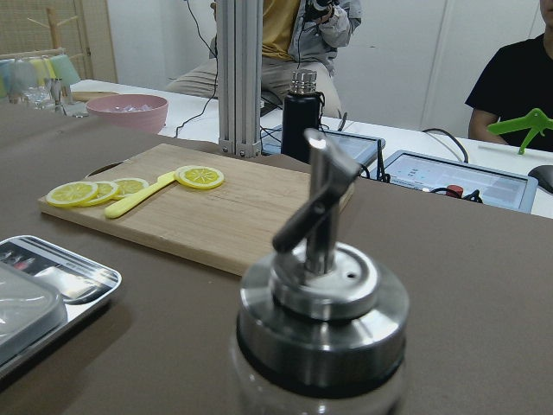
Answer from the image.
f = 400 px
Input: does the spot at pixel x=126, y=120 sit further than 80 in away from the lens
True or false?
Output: false
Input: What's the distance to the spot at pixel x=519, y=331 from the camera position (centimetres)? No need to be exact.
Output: 34
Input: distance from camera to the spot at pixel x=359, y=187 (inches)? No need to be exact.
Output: 23
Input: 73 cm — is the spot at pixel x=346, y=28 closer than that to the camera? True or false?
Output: false
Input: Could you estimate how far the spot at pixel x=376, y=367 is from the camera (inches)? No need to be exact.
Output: 4
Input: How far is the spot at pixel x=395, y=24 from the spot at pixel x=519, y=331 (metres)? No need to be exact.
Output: 2.20
